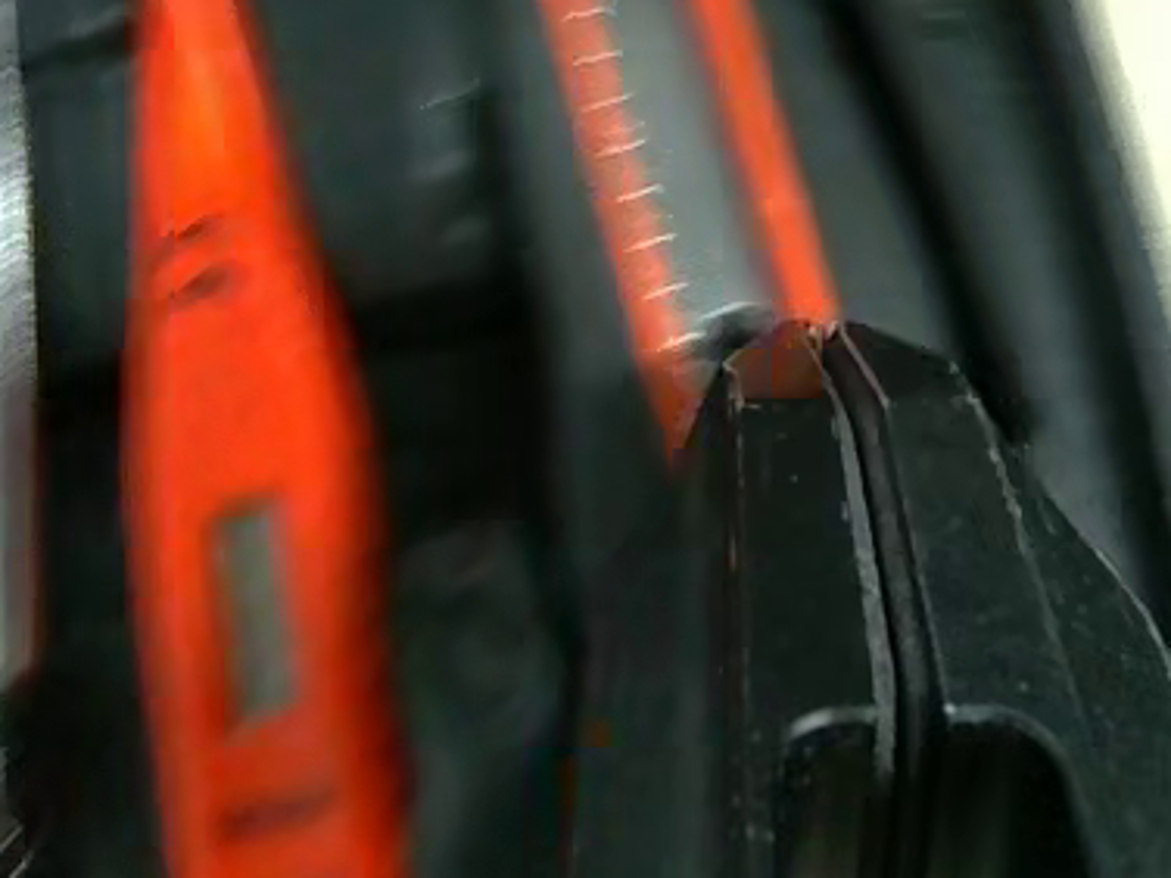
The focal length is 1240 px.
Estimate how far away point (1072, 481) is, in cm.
10.1
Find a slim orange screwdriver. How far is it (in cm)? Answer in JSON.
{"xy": [256, 518], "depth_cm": 10.2}
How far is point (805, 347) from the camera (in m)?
0.10
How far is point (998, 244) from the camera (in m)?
0.11
